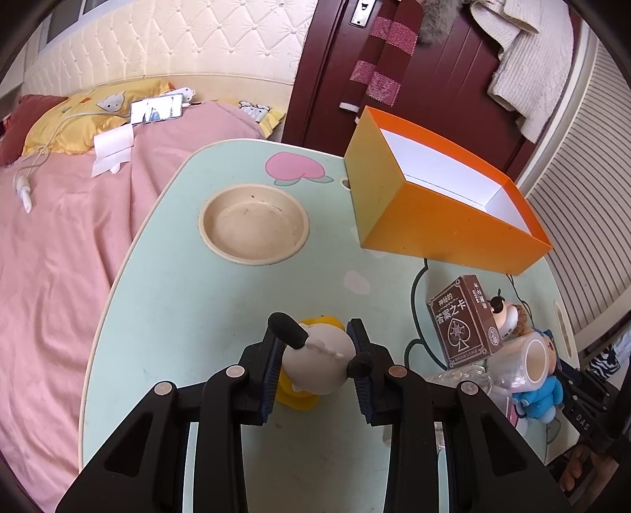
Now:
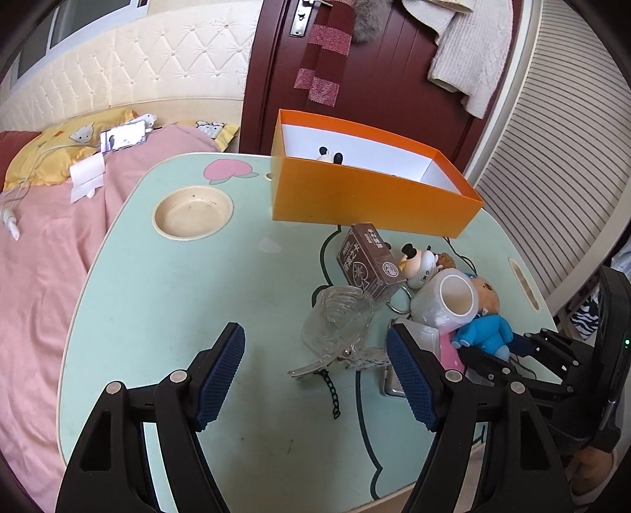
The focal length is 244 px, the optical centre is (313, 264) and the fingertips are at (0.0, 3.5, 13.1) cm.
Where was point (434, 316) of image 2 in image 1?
[513, 380]
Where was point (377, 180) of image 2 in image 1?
[480, 220]
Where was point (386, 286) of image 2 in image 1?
[489, 355]
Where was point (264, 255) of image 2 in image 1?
[353, 297]
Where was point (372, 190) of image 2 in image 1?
[473, 231]
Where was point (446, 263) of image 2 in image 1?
[522, 318]
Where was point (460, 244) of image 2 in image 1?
[520, 285]
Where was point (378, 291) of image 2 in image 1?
[476, 357]
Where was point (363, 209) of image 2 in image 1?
[457, 246]
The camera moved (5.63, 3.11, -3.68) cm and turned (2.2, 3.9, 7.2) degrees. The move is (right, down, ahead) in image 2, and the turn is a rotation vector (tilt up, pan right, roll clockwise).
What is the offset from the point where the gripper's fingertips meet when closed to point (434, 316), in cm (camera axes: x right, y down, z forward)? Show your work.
Same point in image 1: (513, 380)
Lens distortion: too large to triangulate
Estimated depth ≈ 15.5 cm
Right of the camera ≈ 8.6 cm
Down from the camera ≈ 3.6 cm
From the fingertips = (right, down, depth) - fingertips = (8.6, 3.6, 15.5) - (0.0, 3.5, 13.1) = (8.6, 0.1, 2.4) cm
Between the fingers? no
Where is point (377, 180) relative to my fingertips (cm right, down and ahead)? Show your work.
Same point in image 1: (480, 220)
Lens distortion: too large to triangulate
Estimated depth ≈ 19.2 cm
Right of the camera ≈ 5.4 cm
Down from the camera ≈ -7.1 cm
From the fingertips = (right, down, depth) - fingertips = (5.4, -7.1, 19.2) - (0.0, 3.5, 13.1) = (5.4, -10.6, 6.1) cm
Between the fingers? no
